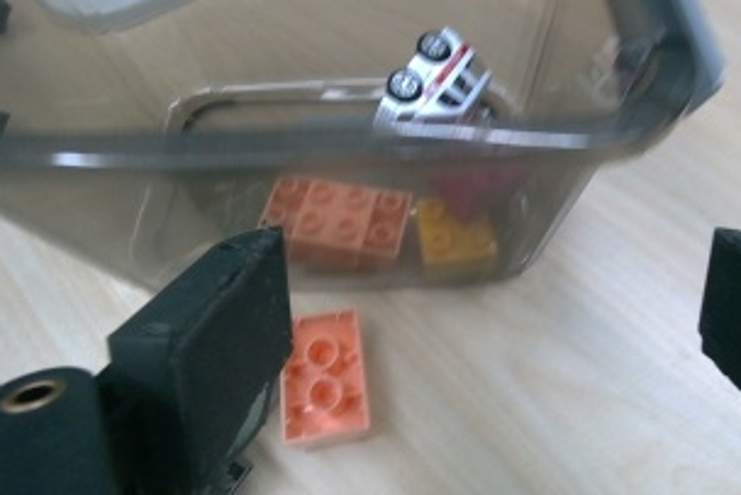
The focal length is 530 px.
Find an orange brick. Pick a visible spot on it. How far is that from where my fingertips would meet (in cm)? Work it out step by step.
Where the fingertips would meet: at (491, 250), depth ≈ 11.2 cm
Orange brick: at (322, 391), depth ≈ 20.4 cm
Forward = object depth − fingertip depth = 20.4 − 11.2 = 9.2 cm
Right of the fingertips ≈ -5.8 cm
Down from the fingertips ≈ 6.0 cm
Total distance = √(forward² + right² + down²) = √(9.2² + (-5.8)² + 6.0²) = 12.4 cm
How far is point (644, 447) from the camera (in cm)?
21.5
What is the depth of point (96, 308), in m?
0.239
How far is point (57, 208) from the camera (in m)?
0.161
